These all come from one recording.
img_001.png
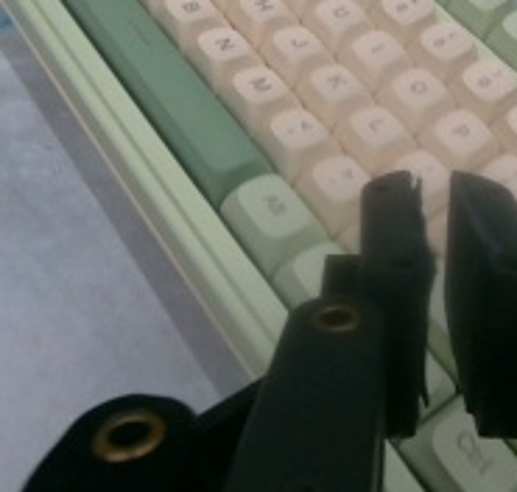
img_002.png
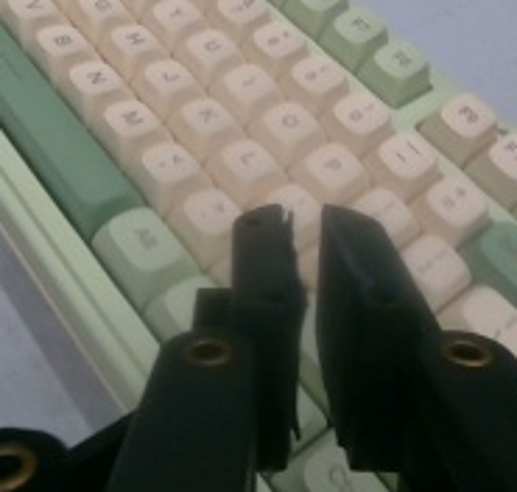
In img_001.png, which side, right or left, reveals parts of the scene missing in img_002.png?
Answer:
left
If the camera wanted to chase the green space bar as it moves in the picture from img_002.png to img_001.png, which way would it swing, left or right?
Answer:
right
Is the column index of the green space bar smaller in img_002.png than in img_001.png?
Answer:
yes
